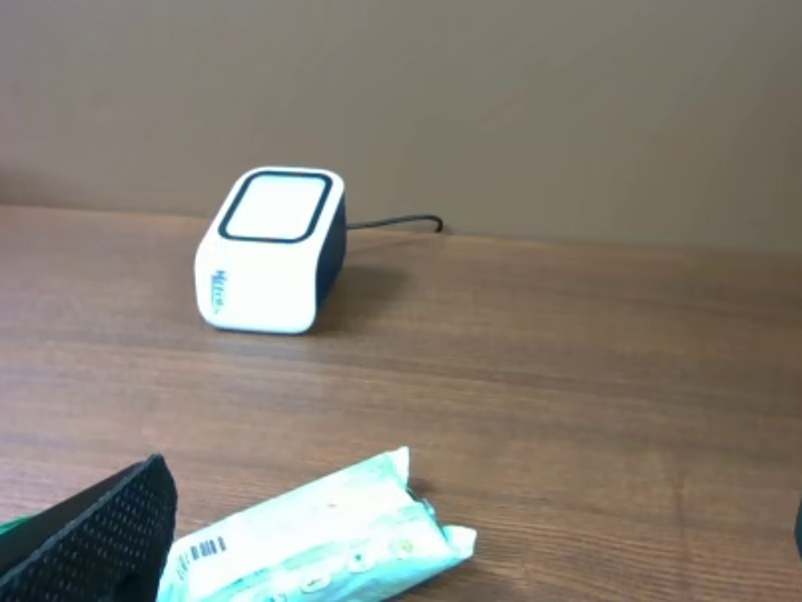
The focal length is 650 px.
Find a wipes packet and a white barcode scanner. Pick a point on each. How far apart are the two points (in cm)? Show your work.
Wipes packet: at (344, 541), depth ≈ 26.6 cm
White barcode scanner: at (274, 246), depth ≈ 45.4 cm
Gap in the image plane ≈ 15.4 cm
Depth gap = 45.4 − 26.6 = 18.8 cm
Total distance = √(gap in the image plane² + depth gap²) = √(15.4² + 18.8²) = 24.3 cm
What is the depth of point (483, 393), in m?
0.411
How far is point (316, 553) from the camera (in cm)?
26.1
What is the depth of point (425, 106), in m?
0.593
